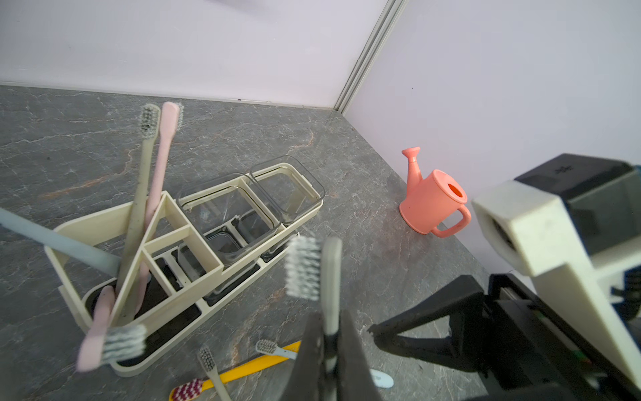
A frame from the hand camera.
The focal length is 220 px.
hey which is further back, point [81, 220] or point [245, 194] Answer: point [245, 194]
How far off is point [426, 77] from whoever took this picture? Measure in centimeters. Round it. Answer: 65
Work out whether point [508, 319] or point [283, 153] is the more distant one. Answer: point [283, 153]
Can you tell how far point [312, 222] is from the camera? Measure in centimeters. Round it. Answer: 40
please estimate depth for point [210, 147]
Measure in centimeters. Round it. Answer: 40
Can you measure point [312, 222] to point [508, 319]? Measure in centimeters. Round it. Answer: 30
